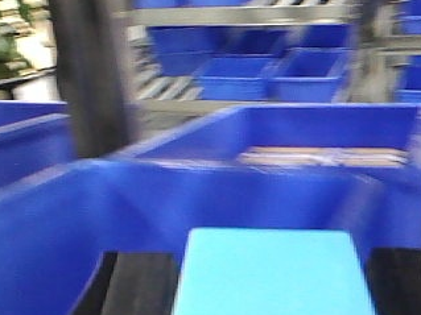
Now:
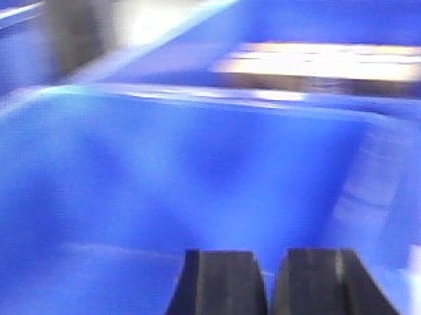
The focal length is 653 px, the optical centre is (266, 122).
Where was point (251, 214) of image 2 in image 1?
hidden
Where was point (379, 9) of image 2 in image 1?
[365, 117]
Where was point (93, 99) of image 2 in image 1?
[126, 168]
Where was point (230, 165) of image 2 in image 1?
[237, 222]
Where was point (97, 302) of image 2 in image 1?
out of view
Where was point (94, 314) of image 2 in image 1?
out of view
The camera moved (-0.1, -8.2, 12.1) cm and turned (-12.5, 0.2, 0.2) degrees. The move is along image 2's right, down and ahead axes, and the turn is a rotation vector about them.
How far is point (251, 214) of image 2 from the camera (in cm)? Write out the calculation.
Match in image 1: hidden, so can't triangulate
Estimated depth ≈ 57.1 cm
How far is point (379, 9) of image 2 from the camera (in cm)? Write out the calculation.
Match in image 1: (365, 117)
Lens distortion: small
With the camera's turn undone = (365, 117) rotated by (12.5, -0.2, -0.2) degrees = (365, -28)
Disparity in y = -28 − 9 = -37 px
Pixels from centre = -28 − 122 = -150 px
Depth = (focal length × move down − pixels from centre × move ahead) / disparity = (653 × (-8.2) − (-150) × 12.1) / (-37) = (-5354.6 − (-1815)) / (-37) = -3539.6 / (-37) = 95.7 cm
